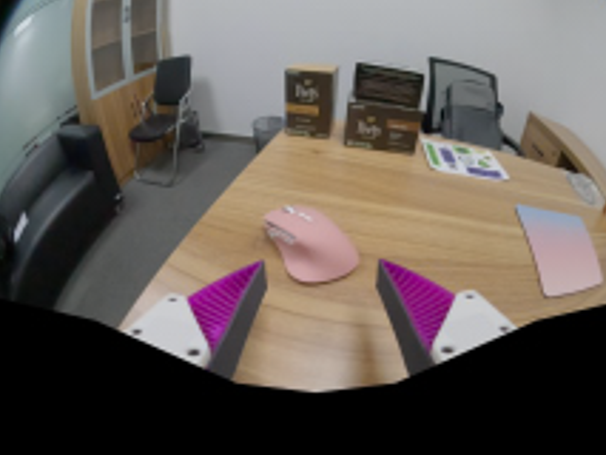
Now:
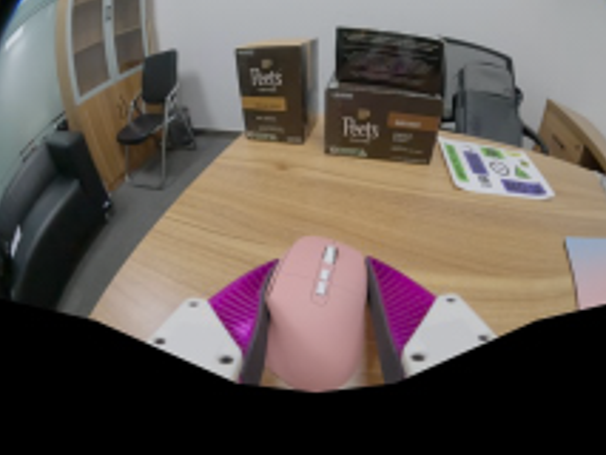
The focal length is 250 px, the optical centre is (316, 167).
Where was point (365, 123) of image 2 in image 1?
[372, 126]
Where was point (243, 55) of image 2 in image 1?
[291, 74]
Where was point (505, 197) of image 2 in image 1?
[467, 177]
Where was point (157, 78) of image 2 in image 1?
[171, 81]
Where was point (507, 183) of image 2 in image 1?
[471, 169]
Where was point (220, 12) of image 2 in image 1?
[233, 24]
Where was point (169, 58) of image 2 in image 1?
[183, 63]
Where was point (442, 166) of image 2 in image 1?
[422, 156]
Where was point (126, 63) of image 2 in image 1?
[140, 65]
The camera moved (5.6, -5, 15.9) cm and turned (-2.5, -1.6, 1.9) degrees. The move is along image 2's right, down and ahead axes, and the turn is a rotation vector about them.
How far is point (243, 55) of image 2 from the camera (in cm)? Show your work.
In image 1: (291, 74)
Lens distortion: too large to triangulate
Estimated depth ≈ 30.5 cm
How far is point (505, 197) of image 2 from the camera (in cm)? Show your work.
In image 1: (467, 177)
Lens distortion: too large to triangulate
Estimated depth ≈ 26.0 cm
